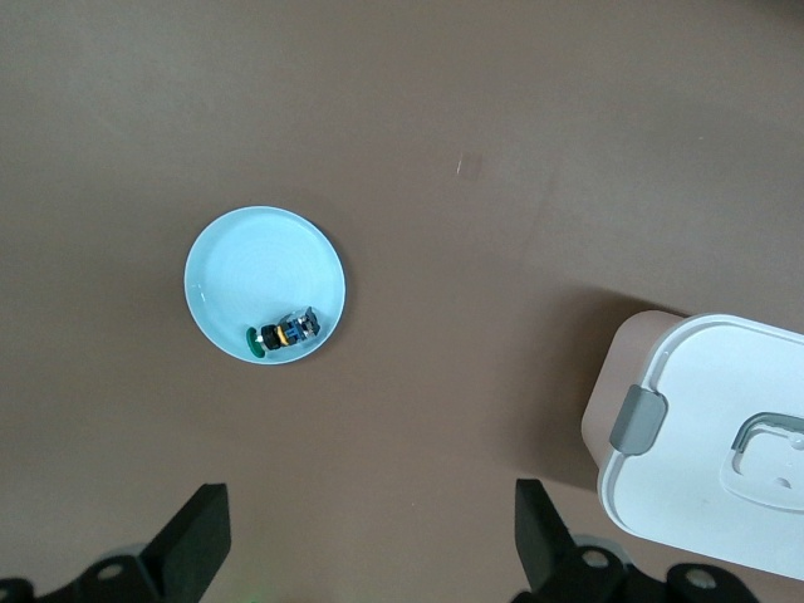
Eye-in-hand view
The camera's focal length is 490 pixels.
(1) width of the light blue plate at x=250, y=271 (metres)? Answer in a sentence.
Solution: The estimated width of the light blue plate at x=250, y=271 is 0.188 metres.
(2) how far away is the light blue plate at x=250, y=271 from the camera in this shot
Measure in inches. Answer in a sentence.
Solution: The range from the camera to the light blue plate at x=250, y=271 is 22.6 inches.
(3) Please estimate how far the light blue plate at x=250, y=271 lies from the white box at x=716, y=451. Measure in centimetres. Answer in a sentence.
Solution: The vector from the light blue plate at x=250, y=271 to the white box at x=716, y=451 has a length of 52.0 centimetres.
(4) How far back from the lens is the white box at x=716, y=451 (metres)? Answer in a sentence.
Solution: From where the picture was taken, the white box at x=716, y=451 is about 0.452 metres away.
